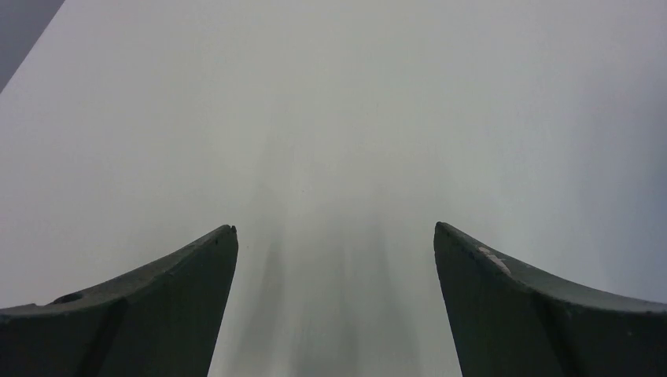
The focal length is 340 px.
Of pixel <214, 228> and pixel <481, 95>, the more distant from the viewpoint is pixel <481, 95>.
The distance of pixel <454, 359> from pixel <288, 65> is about 23.8 centimeters.
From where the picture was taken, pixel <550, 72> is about 27.2 centimeters away.
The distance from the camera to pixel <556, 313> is 6.7 centimeters.
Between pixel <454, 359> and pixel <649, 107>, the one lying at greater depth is pixel <649, 107>.
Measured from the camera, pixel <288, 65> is 27.7 centimeters away.
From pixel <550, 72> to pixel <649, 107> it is 7.3 centimeters.
